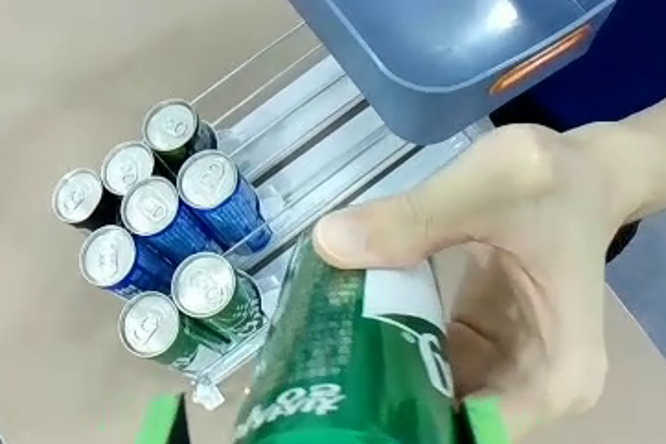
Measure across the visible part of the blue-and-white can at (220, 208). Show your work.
Real size ≈ 4.9 cm
Opposite edges: (203, 222), (249, 185)
Apparent size = √((249 - 203)² + (222 - 185)²) = 59 px
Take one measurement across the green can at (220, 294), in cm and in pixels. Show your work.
Real size ≈ 4.7 cm
Opposite edges: (204, 323), (235, 271)
Apparent size = √((235 - 204)² + (323 - 271)²) = 61 px
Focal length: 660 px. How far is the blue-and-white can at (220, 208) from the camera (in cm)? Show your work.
Distance = focal length × real size / apparent size = 660 × 4.9 / 59 = 54.8 cm
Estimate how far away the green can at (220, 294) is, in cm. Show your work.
Distance = focal length × real size / apparent size = 660 × 4.7 / 61 = 50.9 cm
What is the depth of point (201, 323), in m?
0.533
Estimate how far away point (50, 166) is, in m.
0.740
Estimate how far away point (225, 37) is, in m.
0.750
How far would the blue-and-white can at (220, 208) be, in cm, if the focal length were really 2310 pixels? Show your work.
Distance = focal length × real size / apparent size = 2310 × 4.9 / 59 = 191.8 cm
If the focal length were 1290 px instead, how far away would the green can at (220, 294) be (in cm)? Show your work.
Distance = focal length × real size / apparent size = 1290 × 4.7 / 61 = 99.4 cm
